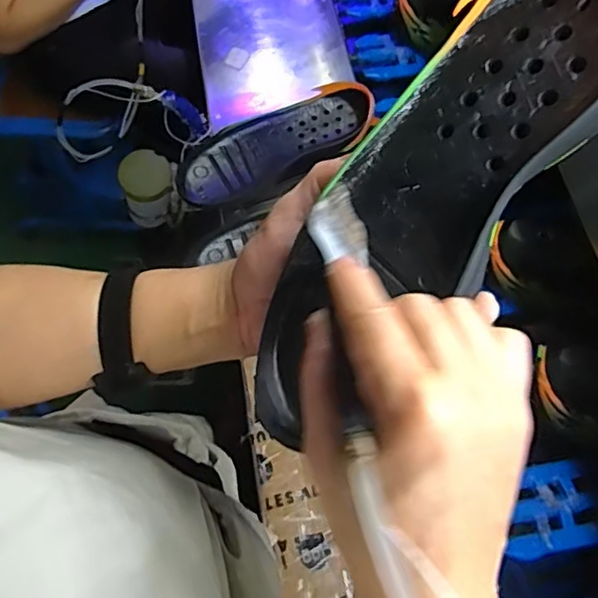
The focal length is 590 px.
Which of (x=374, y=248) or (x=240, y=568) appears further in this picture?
(x=240, y=568)

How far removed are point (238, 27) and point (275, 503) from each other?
741 mm

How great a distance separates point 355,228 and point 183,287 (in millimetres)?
122

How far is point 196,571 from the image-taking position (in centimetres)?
33.6

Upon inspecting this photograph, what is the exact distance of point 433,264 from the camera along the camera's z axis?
0.997ft

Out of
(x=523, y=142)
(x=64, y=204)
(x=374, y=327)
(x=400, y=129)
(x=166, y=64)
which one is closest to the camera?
(x=374, y=327)

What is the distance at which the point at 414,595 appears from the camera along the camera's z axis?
22.3 centimetres

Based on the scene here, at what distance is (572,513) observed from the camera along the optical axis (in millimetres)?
790

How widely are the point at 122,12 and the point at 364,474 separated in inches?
43.77

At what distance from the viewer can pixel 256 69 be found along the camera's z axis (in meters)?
0.93

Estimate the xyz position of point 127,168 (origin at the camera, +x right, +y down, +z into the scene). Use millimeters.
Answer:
(-247, -188, 822)

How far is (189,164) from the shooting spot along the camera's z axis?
77.7 centimetres

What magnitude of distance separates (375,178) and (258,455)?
48.5 cm

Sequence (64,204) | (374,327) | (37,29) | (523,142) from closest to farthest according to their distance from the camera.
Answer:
(374,327) < (523,142) < (37,29) < (64,204)

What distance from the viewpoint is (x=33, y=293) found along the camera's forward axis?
0.38 m

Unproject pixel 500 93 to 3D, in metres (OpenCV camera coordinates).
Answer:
(0.101, -0.104, 0.293)

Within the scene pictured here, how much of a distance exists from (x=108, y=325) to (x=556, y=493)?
2.109 feet

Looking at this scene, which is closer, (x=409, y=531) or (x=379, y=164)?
(x=409, y=531)

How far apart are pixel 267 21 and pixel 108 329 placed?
2.528 ft

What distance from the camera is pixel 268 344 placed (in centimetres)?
34.0

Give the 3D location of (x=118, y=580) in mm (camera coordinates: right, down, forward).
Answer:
(-83, 127, 286)

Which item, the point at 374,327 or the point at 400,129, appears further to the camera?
the point at 400,129

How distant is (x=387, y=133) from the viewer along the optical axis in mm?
317
